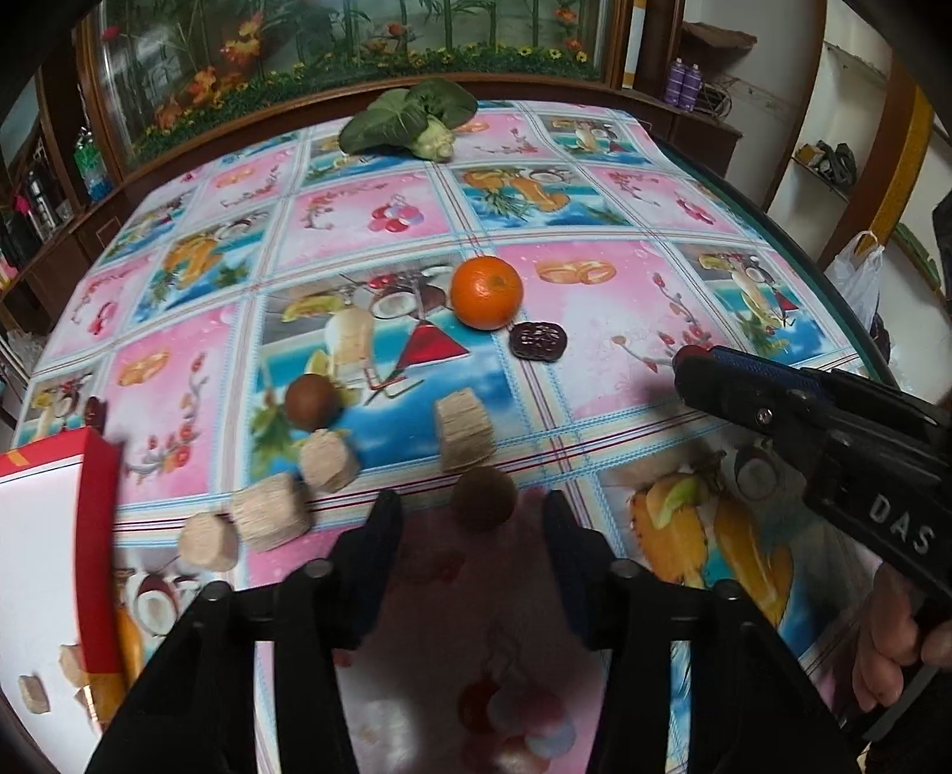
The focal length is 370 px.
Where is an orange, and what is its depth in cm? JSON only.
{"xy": [487, 292], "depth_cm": 15.8}
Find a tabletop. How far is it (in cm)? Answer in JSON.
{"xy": [595, 178], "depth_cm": 29.9}
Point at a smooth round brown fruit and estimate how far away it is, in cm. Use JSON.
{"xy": [311, 400], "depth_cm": 13.4}
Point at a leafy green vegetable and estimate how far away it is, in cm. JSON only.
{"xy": [416, 119], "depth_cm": 27.1}
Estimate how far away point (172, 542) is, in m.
0.117
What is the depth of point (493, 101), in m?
0.383
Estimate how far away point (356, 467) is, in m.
0.136
